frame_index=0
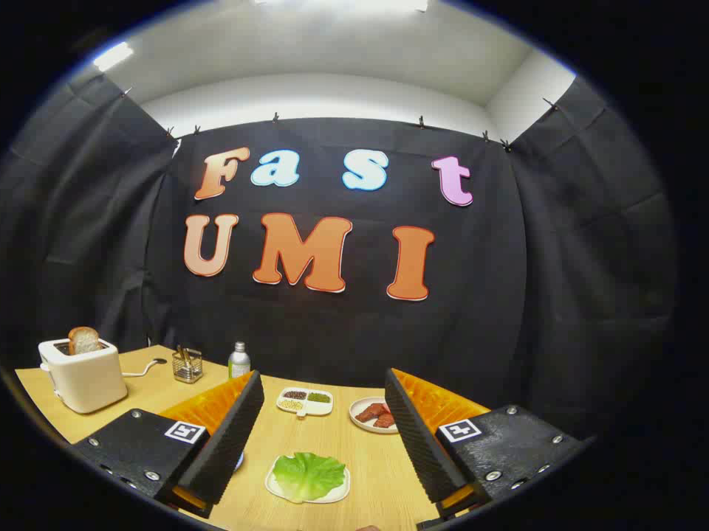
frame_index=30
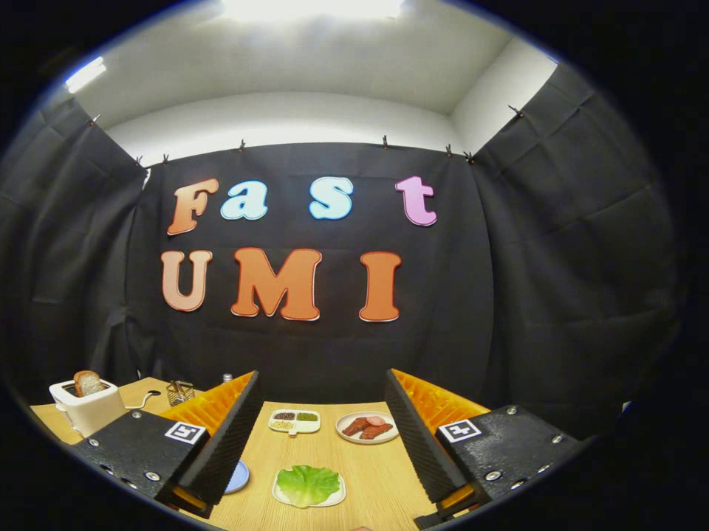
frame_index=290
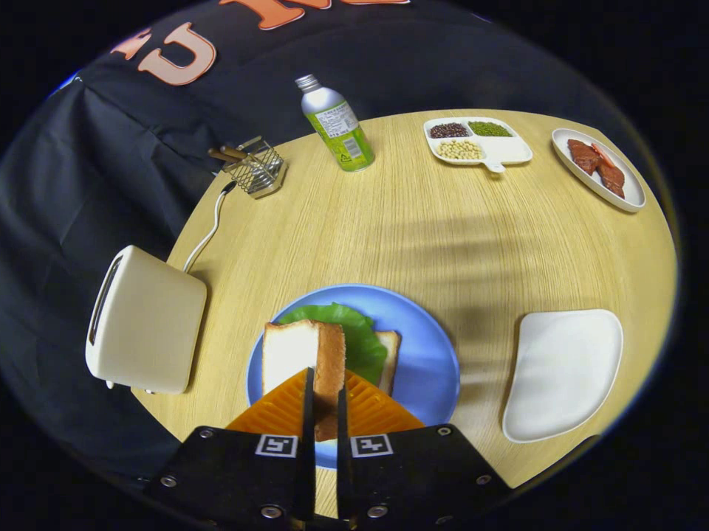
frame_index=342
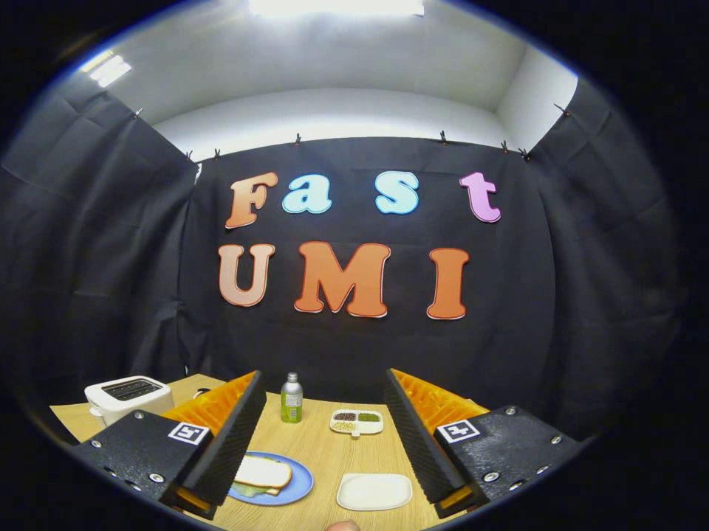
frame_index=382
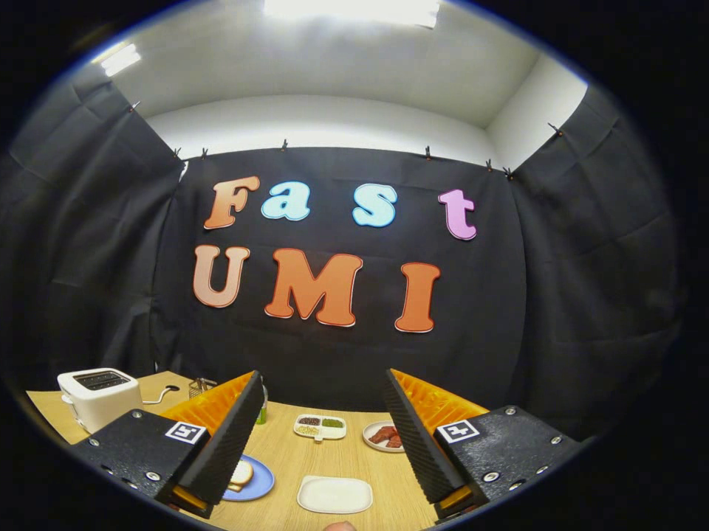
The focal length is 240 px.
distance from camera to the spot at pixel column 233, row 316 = 95.5 cm.
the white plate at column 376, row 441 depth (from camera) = 50.0 cm.
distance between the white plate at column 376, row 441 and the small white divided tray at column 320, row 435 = 16.2 cm.
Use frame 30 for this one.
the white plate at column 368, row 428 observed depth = 55.6 cm.
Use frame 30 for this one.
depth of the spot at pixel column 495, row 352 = 88.9 cm.
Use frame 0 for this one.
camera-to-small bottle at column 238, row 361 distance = 56.1 cm.
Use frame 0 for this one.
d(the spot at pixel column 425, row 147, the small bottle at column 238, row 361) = 127.9 cm.
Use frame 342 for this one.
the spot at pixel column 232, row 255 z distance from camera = 108.7 cm.
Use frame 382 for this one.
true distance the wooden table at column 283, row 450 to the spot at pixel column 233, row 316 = 71.0 cm.
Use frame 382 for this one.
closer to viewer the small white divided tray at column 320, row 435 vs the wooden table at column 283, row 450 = The wooden table.
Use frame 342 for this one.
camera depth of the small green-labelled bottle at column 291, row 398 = 56.9 cm.
